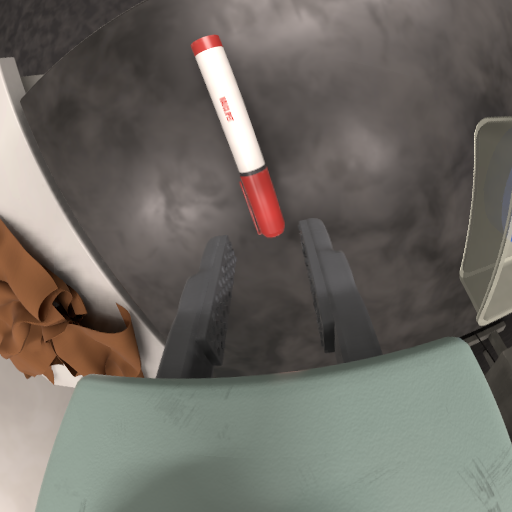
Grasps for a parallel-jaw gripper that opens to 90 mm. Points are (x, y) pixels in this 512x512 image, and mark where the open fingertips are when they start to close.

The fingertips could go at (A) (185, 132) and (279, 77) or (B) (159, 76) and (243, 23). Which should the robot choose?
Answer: A

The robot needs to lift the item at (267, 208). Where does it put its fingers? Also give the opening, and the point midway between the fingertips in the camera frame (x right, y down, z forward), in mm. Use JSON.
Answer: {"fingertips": [[213, 148], [273, 130]], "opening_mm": 39, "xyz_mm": [-8, -73, 149]}

